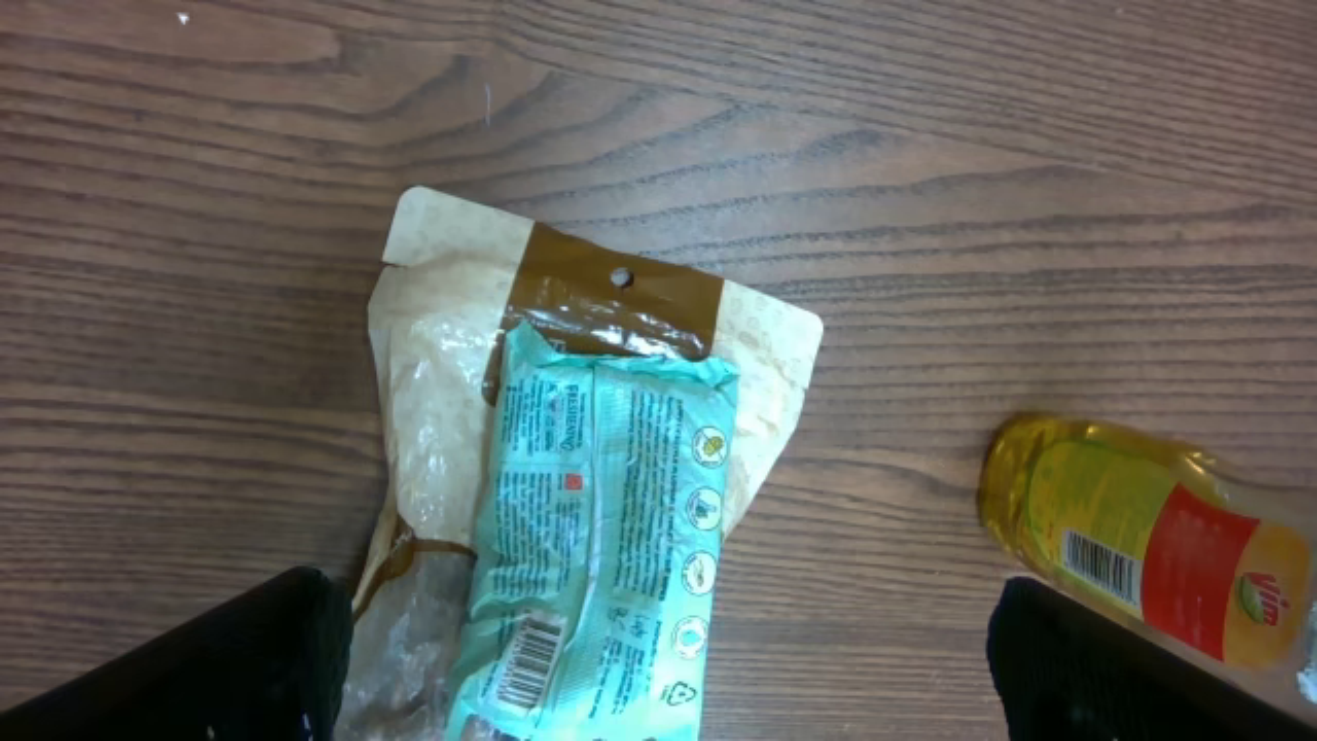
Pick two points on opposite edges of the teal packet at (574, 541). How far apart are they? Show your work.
Physical size ≈ 7.3 cm
Opposite edges: (476, 530), (718, 558)
Size in the image = √((718 - 476)² + (558 - 530)²) = 244 px
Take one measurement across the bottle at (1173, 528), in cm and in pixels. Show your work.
Physical size ≈ 5.9 cm
Opposite edges: (1133, 618), (1206, 455)
Size in the image = √((1206 - 1133)² + (618 - 455)²) = 179 px
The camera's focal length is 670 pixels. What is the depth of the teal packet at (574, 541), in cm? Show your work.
Distance from the camera = focal length · physical size / size in the image = 670 · 7.3 / 244 = 20.0 cm
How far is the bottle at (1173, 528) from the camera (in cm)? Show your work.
Distance from the camera = focal length · physical size / size in the image = 670 · 5.9 / 179 = 22.1 cm
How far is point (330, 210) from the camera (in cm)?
21.7
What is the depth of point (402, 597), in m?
0.203
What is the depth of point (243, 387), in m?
0.220
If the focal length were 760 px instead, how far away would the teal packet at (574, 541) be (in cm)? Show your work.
Distance from the camera = focal length · physical size / size in the image = 760 · 7.3 / 244 = 22.7 cm
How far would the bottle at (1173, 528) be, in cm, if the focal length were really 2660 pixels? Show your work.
Distance from the camera = focal length · physical size / size in the image = 2660 · 5.9 / 179 = 87.7 cm
